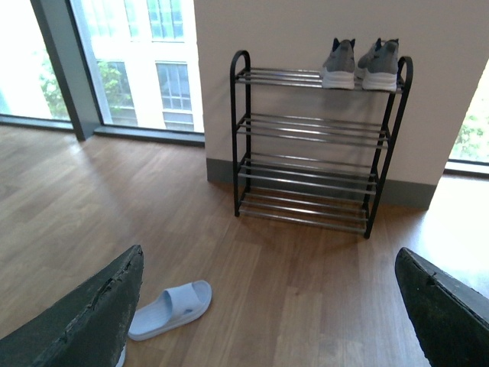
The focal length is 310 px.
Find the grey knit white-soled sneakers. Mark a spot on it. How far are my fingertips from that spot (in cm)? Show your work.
Where the fingertips would meet: at (268, 255), depth ≈ 10.0 cm
Grey knit white-soled sneakers: at (338, 62), depth ≈ 79.1 cm
Forward = object depth − fingertip depth = 79.1 − 10.0 = 69.1 cm
Right of the fingertips ≈ 23.9 cm
Down from the fingertips ≈ -34.9 cm
Total distance = √(forward² + right² + down²) = √(69.1² + 23.9² + (-34.9)²) = 81.0 cm
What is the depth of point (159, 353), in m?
0.71
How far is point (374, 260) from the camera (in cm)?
94.8
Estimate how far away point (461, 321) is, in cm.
7.2
